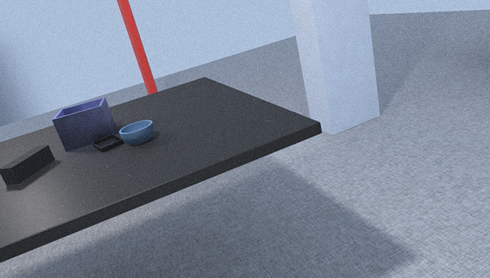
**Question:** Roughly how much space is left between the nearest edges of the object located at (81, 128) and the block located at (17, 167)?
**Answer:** 50 millimetres

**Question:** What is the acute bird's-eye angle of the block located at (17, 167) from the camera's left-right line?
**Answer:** 75 deg

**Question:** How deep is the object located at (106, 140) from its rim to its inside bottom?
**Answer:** 10 millimetres

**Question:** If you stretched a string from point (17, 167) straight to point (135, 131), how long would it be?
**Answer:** 305 millimetres

